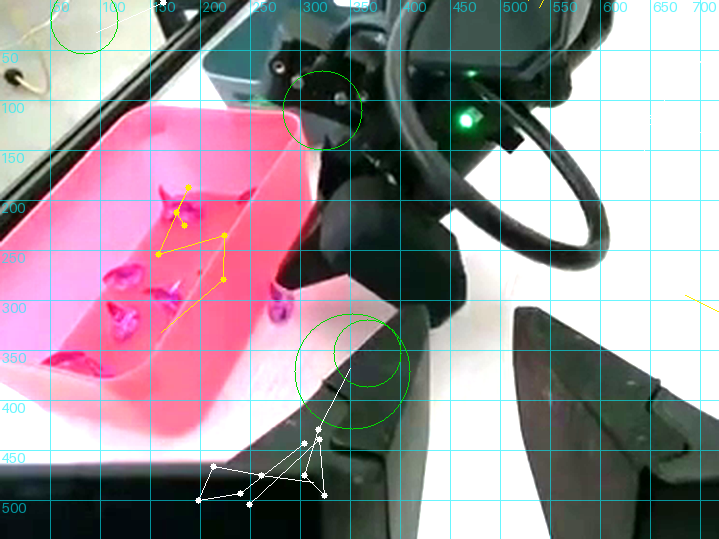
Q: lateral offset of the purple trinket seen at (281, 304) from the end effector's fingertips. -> 8.6 cm to the left
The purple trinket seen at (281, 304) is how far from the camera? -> 35.1 cm
